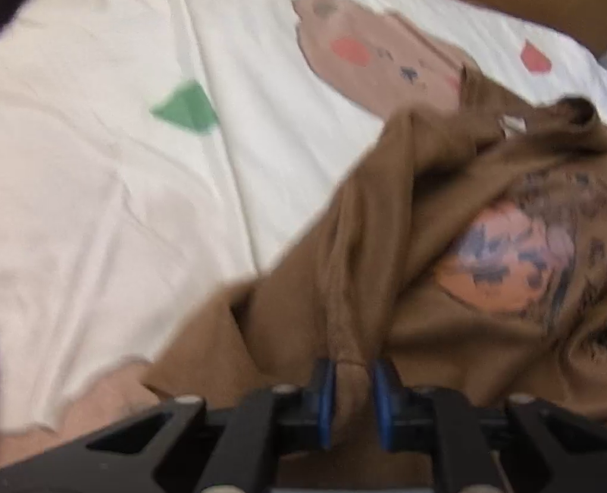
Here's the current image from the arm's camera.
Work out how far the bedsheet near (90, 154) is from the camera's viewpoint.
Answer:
24.0 centimeters
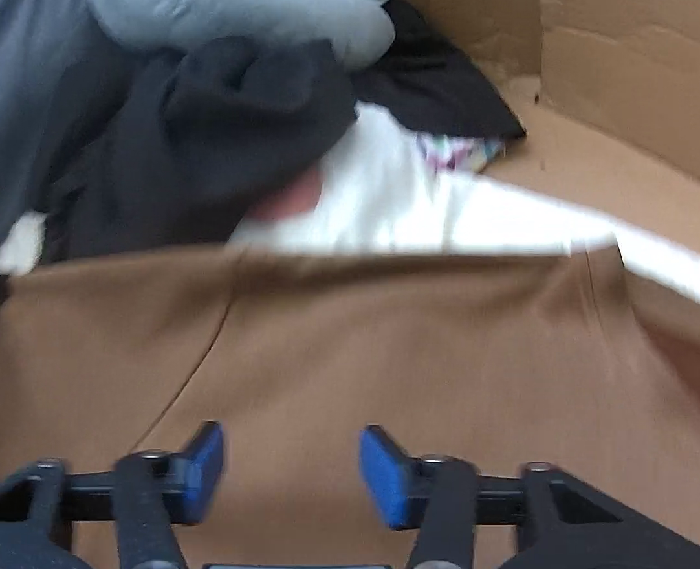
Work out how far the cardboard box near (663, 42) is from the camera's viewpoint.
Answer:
28.3 centimeters
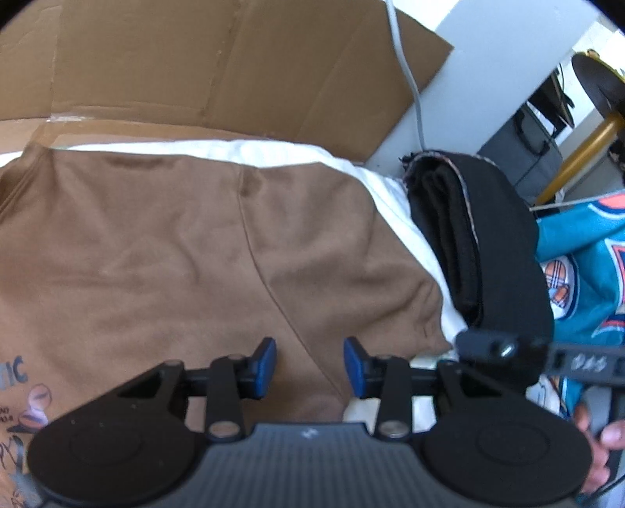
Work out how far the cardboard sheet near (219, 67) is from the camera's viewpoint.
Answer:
25.4 centimeters
